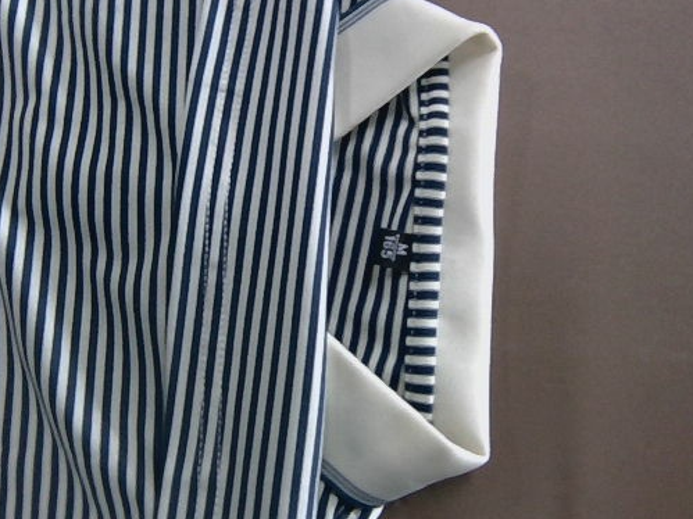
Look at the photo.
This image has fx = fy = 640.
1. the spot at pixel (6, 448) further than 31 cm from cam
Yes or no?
no
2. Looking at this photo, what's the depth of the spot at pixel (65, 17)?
25.4 cm
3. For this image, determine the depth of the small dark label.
23.3 cm
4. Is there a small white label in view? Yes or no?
no
